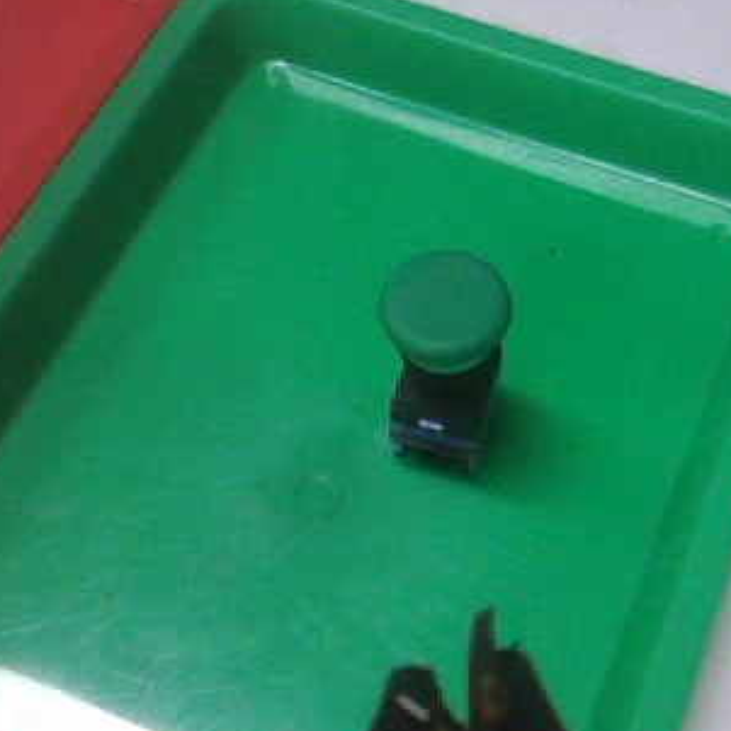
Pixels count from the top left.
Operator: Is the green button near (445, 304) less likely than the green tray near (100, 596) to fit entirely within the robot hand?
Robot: No.
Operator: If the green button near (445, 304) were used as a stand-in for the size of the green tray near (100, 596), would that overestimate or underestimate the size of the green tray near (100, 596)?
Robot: Underestimate.
